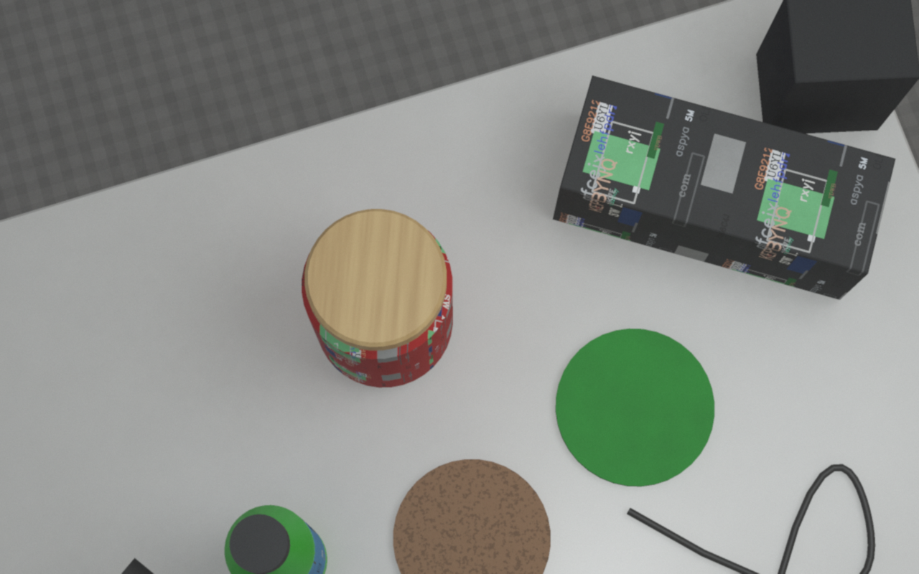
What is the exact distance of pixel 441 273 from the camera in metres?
0.883

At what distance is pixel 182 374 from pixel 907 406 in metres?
0.449

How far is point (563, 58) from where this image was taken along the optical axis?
1.042m

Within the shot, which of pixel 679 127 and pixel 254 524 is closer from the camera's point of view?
pixel 254 524

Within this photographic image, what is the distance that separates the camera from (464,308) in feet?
3.295

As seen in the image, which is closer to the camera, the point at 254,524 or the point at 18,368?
the point at 254,524

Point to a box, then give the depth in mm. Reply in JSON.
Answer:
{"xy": [724, 189], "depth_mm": 947}

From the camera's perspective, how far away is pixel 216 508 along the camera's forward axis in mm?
976

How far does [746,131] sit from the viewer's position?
3.135ft

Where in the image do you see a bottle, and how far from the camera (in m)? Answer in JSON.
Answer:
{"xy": [273, 544], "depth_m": 0.824}

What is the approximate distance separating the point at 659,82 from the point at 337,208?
0.224 m

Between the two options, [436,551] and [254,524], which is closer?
[254,524]

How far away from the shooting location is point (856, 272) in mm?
941

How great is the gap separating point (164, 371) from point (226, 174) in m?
0.132

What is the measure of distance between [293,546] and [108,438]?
0.194m

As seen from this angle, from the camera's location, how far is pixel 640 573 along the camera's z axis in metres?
0.968

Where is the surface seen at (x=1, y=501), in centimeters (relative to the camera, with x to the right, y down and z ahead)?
(-27.8, 13.1, 97.6)

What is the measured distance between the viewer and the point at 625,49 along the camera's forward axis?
1.044m

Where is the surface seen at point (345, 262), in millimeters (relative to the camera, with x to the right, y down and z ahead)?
(-63, -13, 884)
